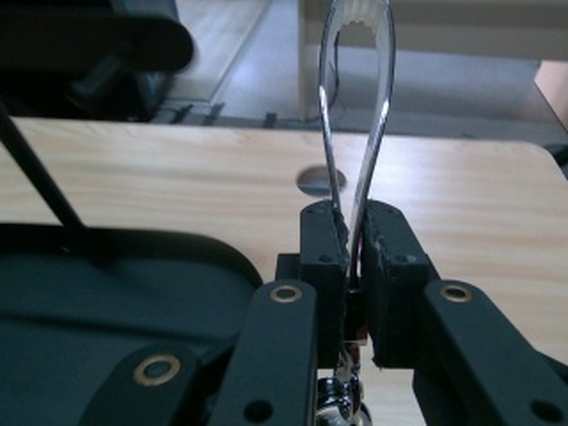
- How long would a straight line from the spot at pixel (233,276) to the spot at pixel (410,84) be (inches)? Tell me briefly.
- Roughly 74.2 inches in a straight line.
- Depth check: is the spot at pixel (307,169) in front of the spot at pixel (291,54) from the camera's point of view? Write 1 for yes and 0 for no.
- 1
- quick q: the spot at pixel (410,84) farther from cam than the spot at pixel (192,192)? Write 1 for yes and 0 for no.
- 1
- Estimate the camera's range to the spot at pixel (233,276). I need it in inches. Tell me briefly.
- Maybe 11.7 inches.
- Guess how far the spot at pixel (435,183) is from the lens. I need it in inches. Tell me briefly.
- Looks like 14.5 inches.
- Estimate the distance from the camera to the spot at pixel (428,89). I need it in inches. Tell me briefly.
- Roughly 73.3 inches.
